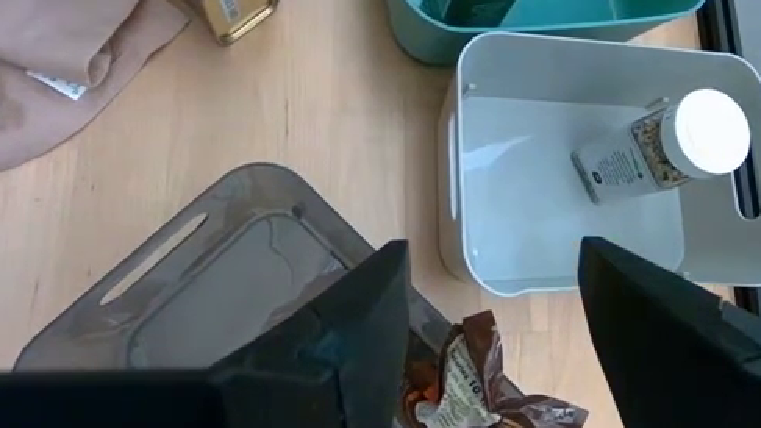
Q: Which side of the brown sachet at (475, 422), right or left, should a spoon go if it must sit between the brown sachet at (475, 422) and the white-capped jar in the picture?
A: right
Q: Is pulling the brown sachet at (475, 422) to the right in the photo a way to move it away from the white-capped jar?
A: no
